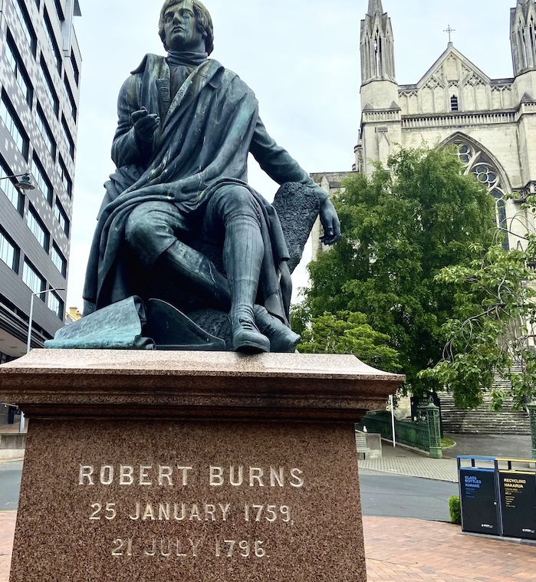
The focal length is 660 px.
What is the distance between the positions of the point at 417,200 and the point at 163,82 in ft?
99.4

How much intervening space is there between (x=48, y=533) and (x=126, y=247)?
66.0 inches

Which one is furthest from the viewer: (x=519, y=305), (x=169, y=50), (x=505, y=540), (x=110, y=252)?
(x=519, y=305)

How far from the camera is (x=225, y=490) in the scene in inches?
124

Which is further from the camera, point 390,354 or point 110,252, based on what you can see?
point 390,354

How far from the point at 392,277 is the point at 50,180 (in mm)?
25598

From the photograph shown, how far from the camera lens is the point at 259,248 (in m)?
3.92

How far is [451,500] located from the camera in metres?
10.8

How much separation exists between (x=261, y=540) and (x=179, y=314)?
53.7 inches

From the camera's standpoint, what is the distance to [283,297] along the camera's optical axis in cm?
449

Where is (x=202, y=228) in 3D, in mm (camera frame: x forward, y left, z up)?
(4188, 412, 398)

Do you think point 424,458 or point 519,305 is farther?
point 424,458

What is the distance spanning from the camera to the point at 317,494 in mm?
3165

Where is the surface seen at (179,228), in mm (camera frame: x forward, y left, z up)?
(4062, 541, 381)

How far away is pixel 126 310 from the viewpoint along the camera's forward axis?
148 inches

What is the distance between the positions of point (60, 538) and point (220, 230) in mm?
1987

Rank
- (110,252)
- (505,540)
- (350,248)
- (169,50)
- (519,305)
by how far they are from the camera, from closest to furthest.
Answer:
(110,252) → (169,50) → (505,540) → (519,305) → (350,248)

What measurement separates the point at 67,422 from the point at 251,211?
5.35 feet

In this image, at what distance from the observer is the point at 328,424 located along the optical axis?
3.26m

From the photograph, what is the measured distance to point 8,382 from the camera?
9.93 ft

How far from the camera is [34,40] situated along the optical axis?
4048cm

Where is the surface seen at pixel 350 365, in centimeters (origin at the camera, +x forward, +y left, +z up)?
(348, -43, -39)

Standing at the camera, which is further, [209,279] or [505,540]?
[505,540]
